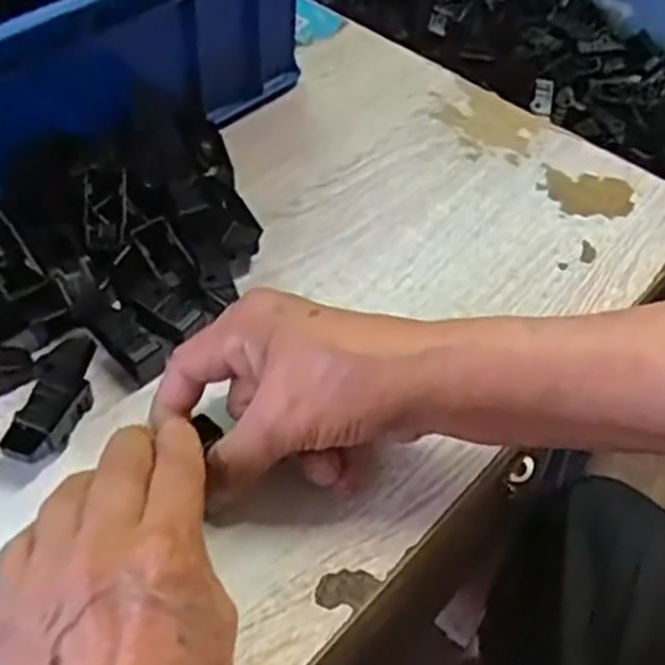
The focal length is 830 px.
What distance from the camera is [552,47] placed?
0.853 m

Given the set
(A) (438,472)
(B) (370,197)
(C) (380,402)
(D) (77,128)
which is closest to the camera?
(C) (380,402)

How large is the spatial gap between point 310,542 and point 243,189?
0.219m

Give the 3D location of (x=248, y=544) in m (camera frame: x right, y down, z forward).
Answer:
(-0.038, 0.096, 0.378)

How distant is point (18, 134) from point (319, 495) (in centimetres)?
24.6

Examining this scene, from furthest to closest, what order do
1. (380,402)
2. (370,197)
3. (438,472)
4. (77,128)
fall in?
(370,197) → (77,128) → (438,472) → (380,402)

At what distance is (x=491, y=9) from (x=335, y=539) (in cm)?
65.8

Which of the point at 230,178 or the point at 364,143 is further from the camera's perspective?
the point at 364,143

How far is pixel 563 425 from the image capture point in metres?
0.345

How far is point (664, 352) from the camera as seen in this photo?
12.94 inches

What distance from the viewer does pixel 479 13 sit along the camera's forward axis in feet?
2.767

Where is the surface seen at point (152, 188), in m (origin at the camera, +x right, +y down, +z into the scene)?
(-0.101, -0.081, 0.467)

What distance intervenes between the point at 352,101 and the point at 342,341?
0.922 ft

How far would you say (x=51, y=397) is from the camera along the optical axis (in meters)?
0.392

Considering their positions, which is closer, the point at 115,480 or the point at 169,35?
the point at 115,480

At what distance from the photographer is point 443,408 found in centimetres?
34.3

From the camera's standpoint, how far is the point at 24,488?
0.393 m

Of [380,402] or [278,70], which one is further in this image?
[278,70]

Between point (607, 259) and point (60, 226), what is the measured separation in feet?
1.016

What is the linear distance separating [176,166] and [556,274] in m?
0.227

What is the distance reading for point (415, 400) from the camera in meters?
0.337

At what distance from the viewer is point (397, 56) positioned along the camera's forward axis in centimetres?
61.6

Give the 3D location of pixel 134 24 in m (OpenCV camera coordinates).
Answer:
(-0.111, -0.173, 0.469)
